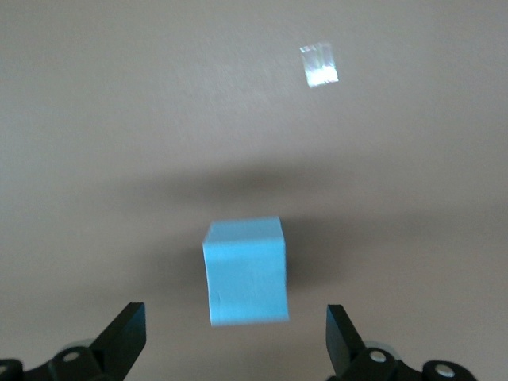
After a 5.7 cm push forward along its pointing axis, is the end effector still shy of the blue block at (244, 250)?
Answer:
no
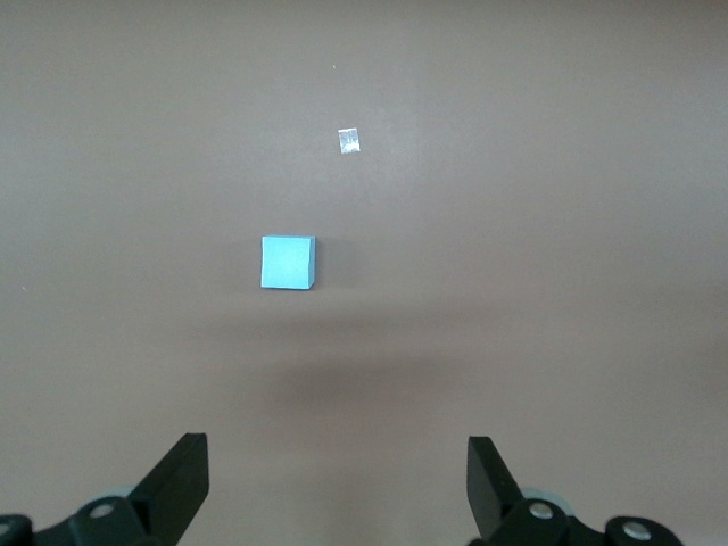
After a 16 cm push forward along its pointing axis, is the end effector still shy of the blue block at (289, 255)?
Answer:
yes
